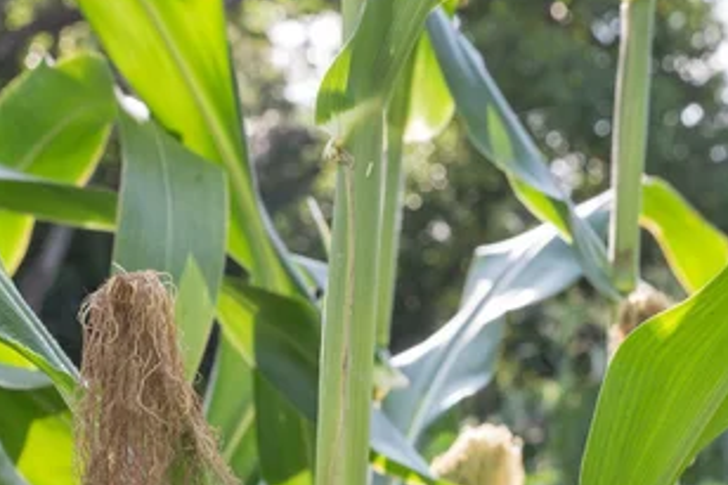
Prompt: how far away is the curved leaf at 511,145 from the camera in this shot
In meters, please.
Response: approx. 0.924 m

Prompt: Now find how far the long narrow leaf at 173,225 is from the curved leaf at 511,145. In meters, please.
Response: approx. 0.155 m

